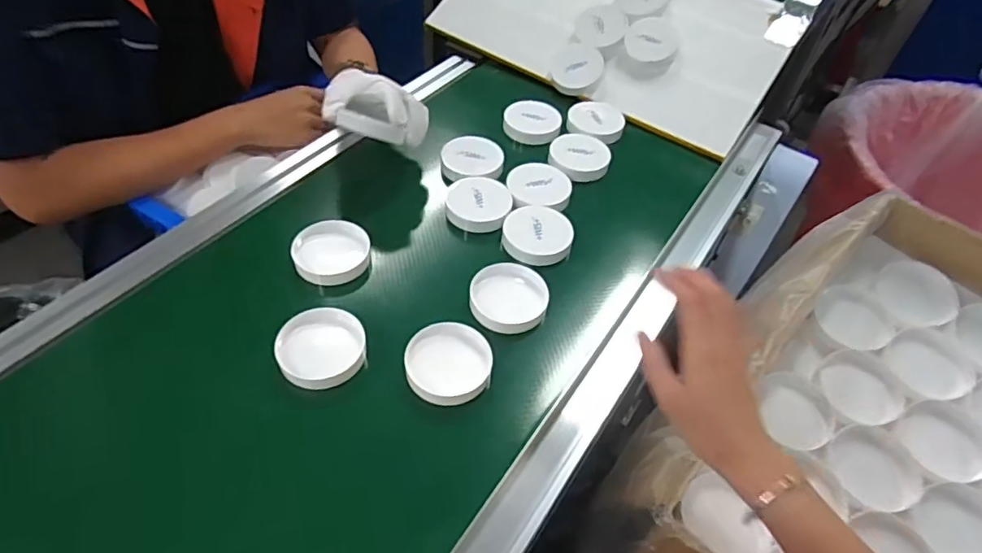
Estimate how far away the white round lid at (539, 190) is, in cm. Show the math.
Edge pixels: (506, 185), (572, 185)
Actual size: about 8.0 cm
Size in pixels = 572 - 506 = 66 px
Focal length: about 570 px
Depth = focal length * actual size / size in pixels = 570 * 8.0 / 66 = 69.1 cm
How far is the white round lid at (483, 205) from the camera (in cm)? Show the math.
Edge pixels: (445, 205), (513, 205)
Actual size: about 7.8 cm
Size in pixels = 513 - 445 = 68 px
Depth = focal length * actual size / size in pixels = 570 * 7.8 / 68 = 65.4 cm
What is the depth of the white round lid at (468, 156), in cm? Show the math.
Edge pixels: (440, 158), (504, 158)
Actual size: about 8.2 cm
Size in pixels = 504 - 440 = 64 px
Depth = focal length * actual size / size in pixels = 570 * 8.2 / 64 = 73.0 cm
